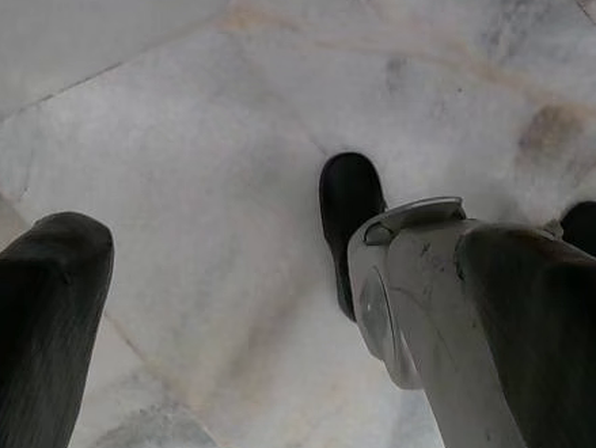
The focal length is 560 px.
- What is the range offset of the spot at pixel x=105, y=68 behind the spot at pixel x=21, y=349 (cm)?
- 54 cm.
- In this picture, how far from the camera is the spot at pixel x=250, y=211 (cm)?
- 63 cm.
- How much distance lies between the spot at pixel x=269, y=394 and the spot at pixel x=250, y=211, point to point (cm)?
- 22 cm.
